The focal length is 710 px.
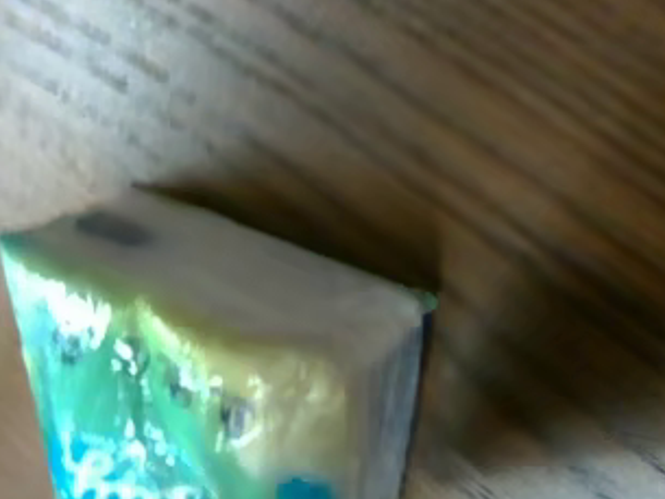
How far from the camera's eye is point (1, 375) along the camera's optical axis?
0.527 ft

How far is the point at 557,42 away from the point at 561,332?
3.2cm

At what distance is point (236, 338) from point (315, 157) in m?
0.026

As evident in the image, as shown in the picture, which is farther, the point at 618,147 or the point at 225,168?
the point at 225,168

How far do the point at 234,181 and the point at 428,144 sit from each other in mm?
30

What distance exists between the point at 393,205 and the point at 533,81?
0.072 ft

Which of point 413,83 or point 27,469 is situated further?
point 27,469

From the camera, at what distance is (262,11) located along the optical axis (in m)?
0.083

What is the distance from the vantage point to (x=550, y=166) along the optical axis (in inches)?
2.89

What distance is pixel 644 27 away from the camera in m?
0.064

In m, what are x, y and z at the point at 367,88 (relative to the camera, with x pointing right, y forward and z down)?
(0.004, 0.080, -0.018)

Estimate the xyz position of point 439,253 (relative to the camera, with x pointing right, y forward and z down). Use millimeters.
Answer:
(13, 85, 1)

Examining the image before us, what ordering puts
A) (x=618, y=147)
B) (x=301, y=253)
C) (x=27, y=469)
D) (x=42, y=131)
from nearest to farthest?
(x=618, y=147) < (x=301, y=253) < (x=42, y=131) < (x=27, y=469)

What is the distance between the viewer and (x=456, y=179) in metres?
0.079

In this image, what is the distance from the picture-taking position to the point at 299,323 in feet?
0.251

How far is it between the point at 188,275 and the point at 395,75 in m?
0.033

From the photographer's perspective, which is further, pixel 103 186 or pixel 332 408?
pixel 103 186

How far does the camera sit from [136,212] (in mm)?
99

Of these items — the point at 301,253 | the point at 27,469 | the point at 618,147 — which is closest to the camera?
the point at 618,147

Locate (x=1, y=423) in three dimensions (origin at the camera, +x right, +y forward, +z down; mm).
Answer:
(-84, 173, 44)

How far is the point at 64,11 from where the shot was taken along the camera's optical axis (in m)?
0.099

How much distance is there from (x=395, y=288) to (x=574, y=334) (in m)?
0.021

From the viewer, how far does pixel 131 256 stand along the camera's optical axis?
0.088m
